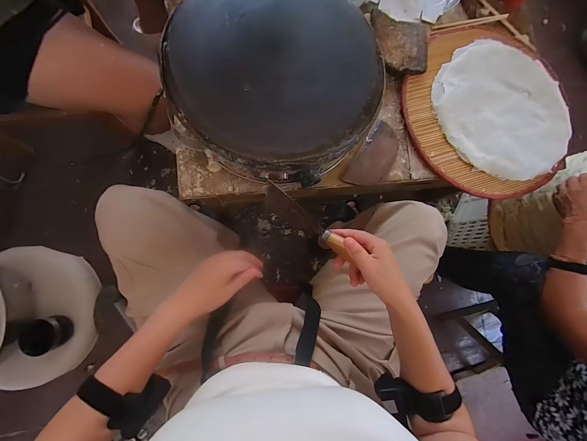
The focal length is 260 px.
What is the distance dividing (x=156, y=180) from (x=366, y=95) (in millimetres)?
841

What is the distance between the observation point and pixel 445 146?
613 millimetres

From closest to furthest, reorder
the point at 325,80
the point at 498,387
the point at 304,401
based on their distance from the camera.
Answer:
the point at 304,401 < the point at 325,80 < the point at 498,387

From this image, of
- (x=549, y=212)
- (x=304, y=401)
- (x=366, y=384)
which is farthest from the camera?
(x=549, y=212)

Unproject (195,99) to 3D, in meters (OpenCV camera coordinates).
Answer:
(-0.155, -0.191, 0.414)

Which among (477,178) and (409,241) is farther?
(477,178)

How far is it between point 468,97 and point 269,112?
0.50 m

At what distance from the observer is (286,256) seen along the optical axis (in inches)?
38.06

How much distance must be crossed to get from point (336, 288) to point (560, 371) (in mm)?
557

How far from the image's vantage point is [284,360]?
367 mm

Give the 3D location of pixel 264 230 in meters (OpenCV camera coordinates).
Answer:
(-0.108, 0.038, 0.983)

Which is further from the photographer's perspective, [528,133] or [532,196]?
[532,196]

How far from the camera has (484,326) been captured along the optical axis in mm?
1043

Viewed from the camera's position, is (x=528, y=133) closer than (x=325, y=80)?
No

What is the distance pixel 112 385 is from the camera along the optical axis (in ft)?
0.97

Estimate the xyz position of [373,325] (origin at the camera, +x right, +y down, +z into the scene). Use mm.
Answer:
(137, 178, 446)

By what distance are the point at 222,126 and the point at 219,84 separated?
0.07 metres

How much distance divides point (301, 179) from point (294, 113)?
0.12m

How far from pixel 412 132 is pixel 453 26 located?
340mm

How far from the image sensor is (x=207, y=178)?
545mm

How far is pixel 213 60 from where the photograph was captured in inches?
16.78

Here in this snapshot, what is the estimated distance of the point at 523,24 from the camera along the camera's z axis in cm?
71.3

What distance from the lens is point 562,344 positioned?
0.57 m
